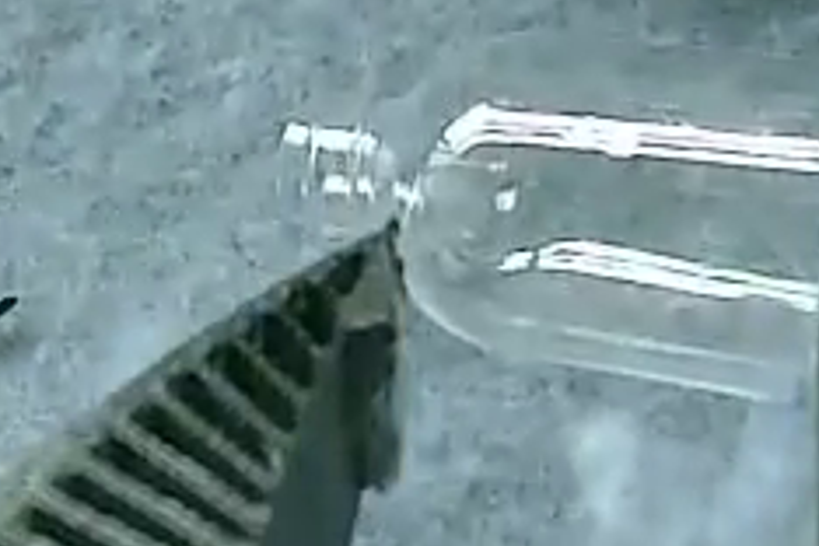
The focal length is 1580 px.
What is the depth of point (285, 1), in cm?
24.9
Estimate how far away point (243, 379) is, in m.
0.117
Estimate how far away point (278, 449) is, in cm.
10.9
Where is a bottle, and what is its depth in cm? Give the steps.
Position in the image: (607, 208)
Edge pixels: (715, 389), (761, 56)
Apparent size = sqrt((761 - 715)**2 + (389 - 56)**2) = 336 px
Actual size ~ 4.6 cm
Distance = focal length * actual size / apparent size = 1580 * 4.6 / 336 = 21.6 cm
